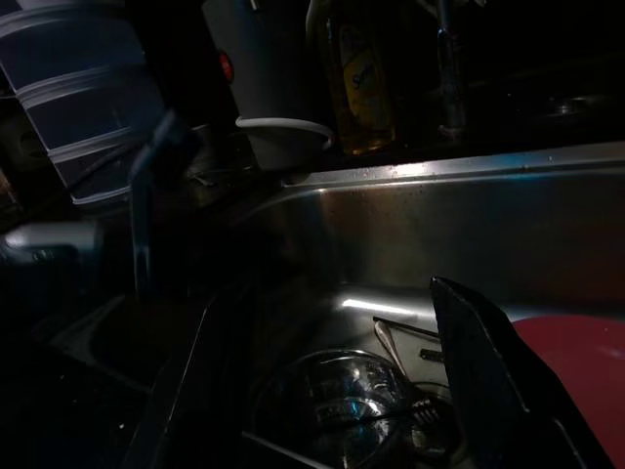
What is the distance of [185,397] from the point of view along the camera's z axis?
2.56 inches

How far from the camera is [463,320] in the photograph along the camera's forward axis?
0.09m

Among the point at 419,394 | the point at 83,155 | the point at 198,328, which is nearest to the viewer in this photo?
the point at 198,328

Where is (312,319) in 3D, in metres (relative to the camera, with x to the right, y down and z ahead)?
(0.002, 0.132, 0.565)

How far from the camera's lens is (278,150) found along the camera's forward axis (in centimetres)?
56.0

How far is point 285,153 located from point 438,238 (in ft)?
0.78

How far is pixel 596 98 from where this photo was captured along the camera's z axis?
39.9cm

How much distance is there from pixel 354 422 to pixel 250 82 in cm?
42.0

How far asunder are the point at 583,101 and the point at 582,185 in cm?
9.9

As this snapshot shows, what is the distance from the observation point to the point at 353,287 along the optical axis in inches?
22.51

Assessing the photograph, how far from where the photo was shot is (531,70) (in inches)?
17.76

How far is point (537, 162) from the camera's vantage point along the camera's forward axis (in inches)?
15.37

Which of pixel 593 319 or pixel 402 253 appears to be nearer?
pixel 593 319

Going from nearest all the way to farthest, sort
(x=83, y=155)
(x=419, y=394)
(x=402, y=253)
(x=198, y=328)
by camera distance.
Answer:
(x=198, y=328), (x=419, y=394), (x=402, y=253), (x=83, y=155)

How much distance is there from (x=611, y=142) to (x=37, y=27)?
0.79 meters

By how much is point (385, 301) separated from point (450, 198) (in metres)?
0.18

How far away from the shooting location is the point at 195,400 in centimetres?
6.5

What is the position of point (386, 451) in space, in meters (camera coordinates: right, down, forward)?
(0.064, 0.194, 0.339)

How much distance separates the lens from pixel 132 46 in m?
0.72

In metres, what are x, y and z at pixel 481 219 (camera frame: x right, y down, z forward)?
(0.185, -0.007, 0.433)

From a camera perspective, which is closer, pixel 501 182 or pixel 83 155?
pixel 501 182

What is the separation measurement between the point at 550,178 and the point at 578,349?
0.551ft
